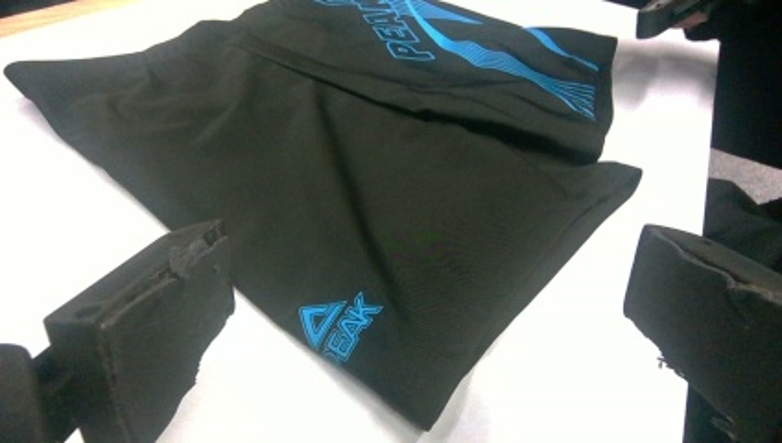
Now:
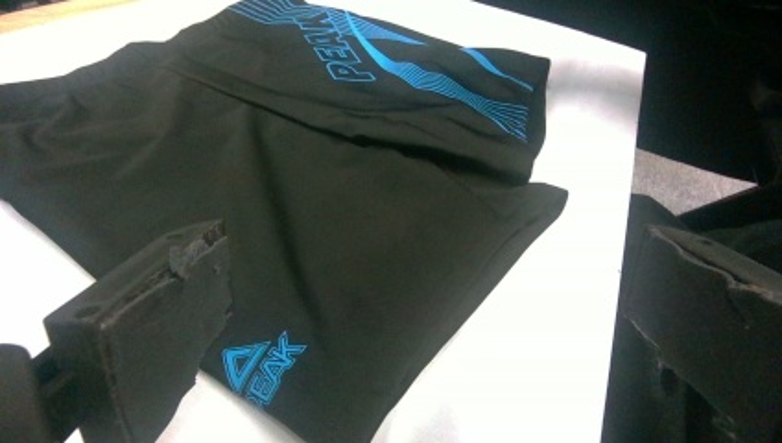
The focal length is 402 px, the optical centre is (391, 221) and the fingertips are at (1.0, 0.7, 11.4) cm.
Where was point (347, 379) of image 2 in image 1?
[423, 341]
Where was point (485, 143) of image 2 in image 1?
[552, 120]
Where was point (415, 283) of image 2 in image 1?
[486, 254]
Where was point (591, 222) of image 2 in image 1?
[667, 202]
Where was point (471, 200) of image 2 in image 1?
[539, 177]
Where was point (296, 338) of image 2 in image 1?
[371, 300]
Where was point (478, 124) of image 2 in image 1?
[544, 102]
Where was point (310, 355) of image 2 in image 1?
[386, 316]
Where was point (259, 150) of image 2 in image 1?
[325, 122]
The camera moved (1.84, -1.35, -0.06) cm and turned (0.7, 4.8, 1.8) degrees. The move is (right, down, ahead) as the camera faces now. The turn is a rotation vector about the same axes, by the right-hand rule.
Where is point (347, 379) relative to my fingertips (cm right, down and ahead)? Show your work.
In image 1: (423, 341)
Lens distortion: small
Without the rotation = (423, 341) rotated by (-0.7, -4.8, -1.8) degrees = (393, 345)
Shift in x = 393 - 347 = 46 px
Pixels from centre = 393 - 391 = 2 px
Depth = (focal length × move right - pixels from centre × move ahead) / shift = (402 × 1.84 - 2 × (-0.06)) / 46 = (739.68 - (-0.12)) / 46 = 739.8 / 46 = 16.1 cm
Right of the camera = (x - centre x) × depth / focal length = (347 - 391) × 16.1 / 402 = -1.8 cm
Down from the camera = (y - centre y) × depth / focal length = (379 - 221) × 16.1 / 402 = 6.3 cm
From the fingertips = (right, down, depth) - fingertips = (-1.8, 6.3, 16.1) - (1.0, 0.7, 11.4) = (-2.8, 5.6, 4.7) cm
Would closing now pinch that exact spot? no
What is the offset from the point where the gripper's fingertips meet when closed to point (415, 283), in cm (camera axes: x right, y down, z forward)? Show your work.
In image 1: (486, 254)
Lens distortion: small
Without the rotation = (486, 254) rotated by (-0.7, -4.8, -1.8) degrees = (452, 256)
Shift in x = 452 - 415 = 37 px
Pixels from centre = 452 - 391 = 61 px
Depth = (focal length × move right - pixels from centre × move ahead) / shift = (402 × 1.84 - 61 × (-0.06)) / 37 = (739.68 - (-3.66)) / 37 = 743.34 / 37 = 20.1 cm
Right of the camera = (x - centre x) × depth / focal length = (415 - 391) × 20.1 / 402 = 1.2 cm
Down from the camera = (y - centre y) × depth / focal length = (283 - 221) × 20.1 / 402 = 3.1 cm
From the fingertips = (right, down, depth) - fingertips = (1.2, 3.1, 20.1) - (1.0, 0.7, 11.4) = (0.2, 2.4, 8.7) cm
Would closing now pinch that exact spot? no
